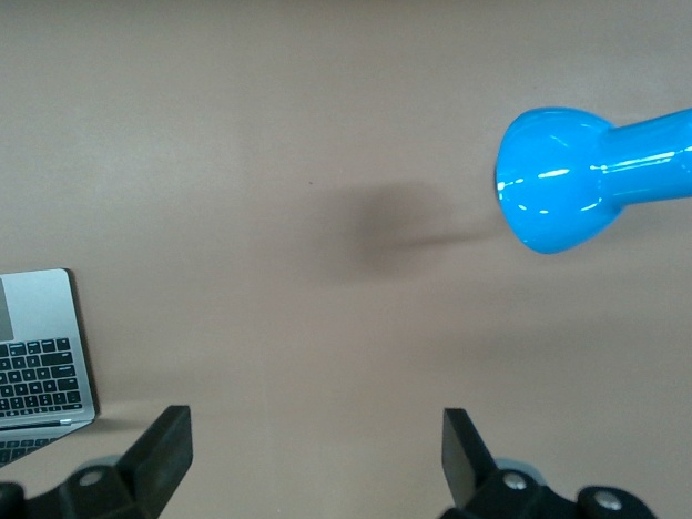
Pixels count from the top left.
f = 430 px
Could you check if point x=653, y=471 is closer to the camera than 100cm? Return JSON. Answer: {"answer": true}
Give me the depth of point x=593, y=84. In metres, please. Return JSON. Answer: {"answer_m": 0.546}
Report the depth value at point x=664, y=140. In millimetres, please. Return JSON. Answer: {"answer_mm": 264}
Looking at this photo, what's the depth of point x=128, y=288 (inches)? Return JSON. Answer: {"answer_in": 22.3}
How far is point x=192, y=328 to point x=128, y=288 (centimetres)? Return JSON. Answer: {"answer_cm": 9.9}
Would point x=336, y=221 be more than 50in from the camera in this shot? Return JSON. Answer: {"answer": false}
